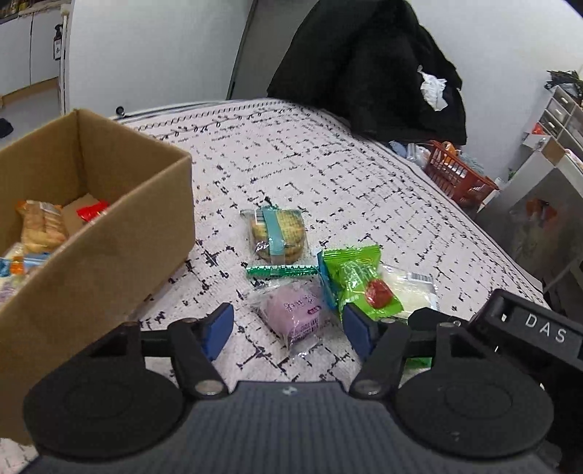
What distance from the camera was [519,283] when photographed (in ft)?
1.002

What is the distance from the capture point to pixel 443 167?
0.436 metres

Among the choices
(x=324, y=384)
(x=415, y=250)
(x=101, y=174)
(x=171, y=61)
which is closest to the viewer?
(x=324, y=384)

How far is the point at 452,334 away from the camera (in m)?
0.080

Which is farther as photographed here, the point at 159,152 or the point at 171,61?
the point at 171,61

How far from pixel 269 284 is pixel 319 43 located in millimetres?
442

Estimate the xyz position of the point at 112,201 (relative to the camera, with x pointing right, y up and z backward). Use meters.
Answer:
(-0.154, 0.036, -0.198)

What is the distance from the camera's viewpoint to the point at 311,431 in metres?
0.046

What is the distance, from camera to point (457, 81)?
1.669ft

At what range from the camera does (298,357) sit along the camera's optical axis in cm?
17.0

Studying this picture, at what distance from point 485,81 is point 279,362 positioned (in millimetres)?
905

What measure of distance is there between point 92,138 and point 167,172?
4.55 inches

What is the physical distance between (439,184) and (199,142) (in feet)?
1.371

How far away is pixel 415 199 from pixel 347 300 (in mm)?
265

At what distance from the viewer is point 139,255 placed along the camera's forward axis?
0.127m

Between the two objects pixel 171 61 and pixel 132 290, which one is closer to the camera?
pixel 132 290

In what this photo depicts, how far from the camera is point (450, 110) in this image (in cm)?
49.3

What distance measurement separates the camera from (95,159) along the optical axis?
0.178 m

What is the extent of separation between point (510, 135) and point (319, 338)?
831mm

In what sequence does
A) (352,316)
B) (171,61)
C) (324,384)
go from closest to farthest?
(324,384) → (352,316) → (171,61)

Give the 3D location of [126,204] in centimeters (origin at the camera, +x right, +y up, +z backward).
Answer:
(-7.2, 1.8, -10.5)

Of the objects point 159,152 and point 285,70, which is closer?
point 159,152

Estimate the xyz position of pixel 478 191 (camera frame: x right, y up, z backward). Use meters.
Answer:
(0.377, 0.102, -0.436)
